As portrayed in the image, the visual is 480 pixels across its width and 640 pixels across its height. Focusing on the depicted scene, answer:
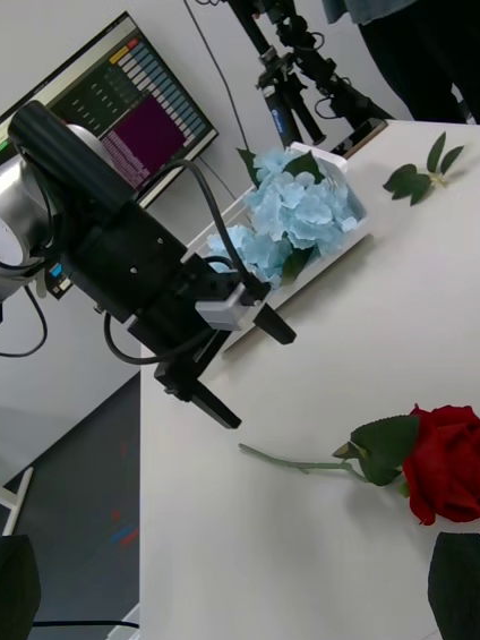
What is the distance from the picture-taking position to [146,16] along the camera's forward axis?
200.1 centimetres

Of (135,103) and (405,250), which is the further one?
(135,103)

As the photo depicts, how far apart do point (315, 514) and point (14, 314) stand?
2570mm

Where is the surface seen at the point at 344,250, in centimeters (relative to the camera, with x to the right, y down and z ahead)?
(15.4, -10.2, 66.3)

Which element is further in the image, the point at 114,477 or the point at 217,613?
the point at 114,477

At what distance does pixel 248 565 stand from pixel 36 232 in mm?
359

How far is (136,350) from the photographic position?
284.5cm

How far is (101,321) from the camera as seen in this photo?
270.0 centimetres

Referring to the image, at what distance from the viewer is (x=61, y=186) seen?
31.8 centimetres

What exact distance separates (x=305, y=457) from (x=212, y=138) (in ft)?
6.494

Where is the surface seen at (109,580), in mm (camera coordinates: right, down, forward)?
(-530, 1057, 1752)

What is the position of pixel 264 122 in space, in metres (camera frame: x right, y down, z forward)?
(0.125, -1.019, 2.316)

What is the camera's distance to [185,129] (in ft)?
6.825

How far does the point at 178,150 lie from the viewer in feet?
6.811

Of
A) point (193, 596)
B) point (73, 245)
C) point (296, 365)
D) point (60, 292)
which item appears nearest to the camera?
point (73, 245)

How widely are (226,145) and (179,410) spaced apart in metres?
1.916

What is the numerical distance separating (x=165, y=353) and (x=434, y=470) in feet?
0.705

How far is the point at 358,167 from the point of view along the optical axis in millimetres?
884

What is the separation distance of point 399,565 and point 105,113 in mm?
2038

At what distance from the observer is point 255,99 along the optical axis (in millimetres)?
2256

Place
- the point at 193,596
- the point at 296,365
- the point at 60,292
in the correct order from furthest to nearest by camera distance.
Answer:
1. the point at 60,292
2. the point at 296,365
3. the point at 193,596

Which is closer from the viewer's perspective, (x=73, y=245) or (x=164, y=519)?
(x=73, y=245)

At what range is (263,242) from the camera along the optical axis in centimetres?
66.6
